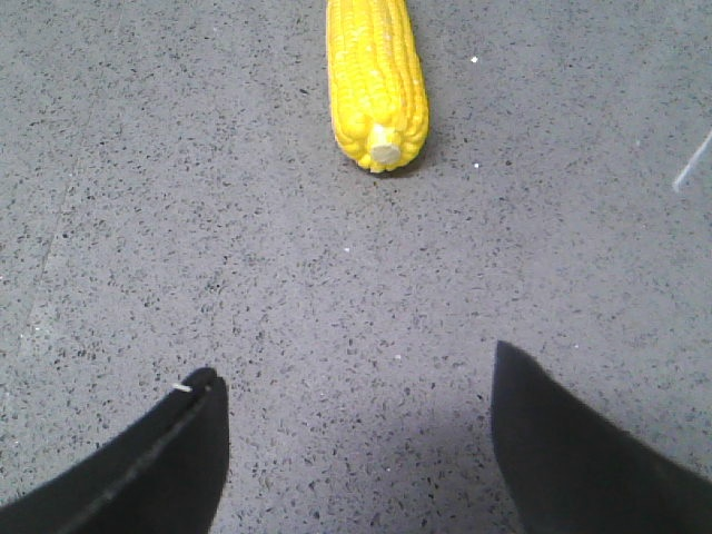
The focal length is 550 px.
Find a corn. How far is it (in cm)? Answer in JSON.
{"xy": [376, 86], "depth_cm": 26.6}
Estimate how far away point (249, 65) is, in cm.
33.9
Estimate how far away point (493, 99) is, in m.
0.32
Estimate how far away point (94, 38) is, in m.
0.35
